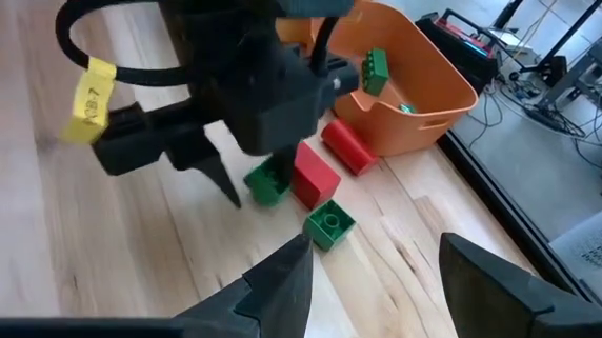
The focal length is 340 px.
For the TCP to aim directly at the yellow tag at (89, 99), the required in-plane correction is five inches to the left and two inches up.
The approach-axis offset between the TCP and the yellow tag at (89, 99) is three inches.
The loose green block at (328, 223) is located eight inches from the end effector's fingertips.
